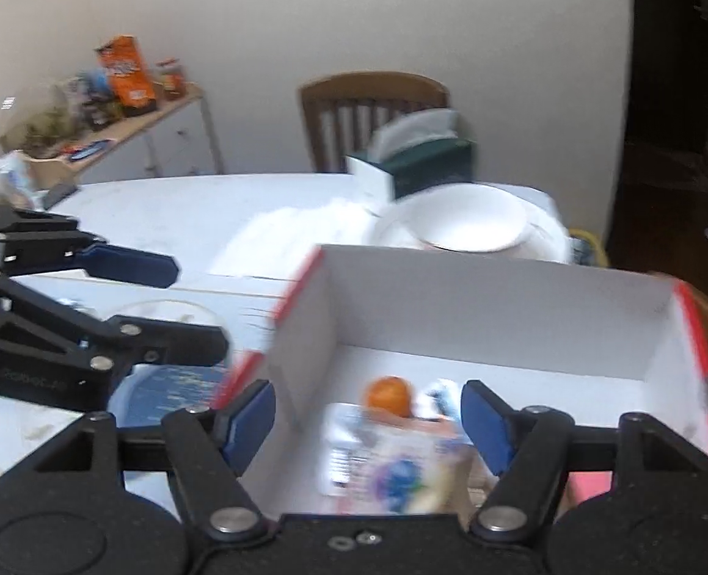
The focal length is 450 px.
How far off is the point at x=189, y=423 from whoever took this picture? 92 mm.
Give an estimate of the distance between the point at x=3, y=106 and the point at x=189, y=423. 1321 mm.
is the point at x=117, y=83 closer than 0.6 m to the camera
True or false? False.
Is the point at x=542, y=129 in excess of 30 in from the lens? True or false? True.
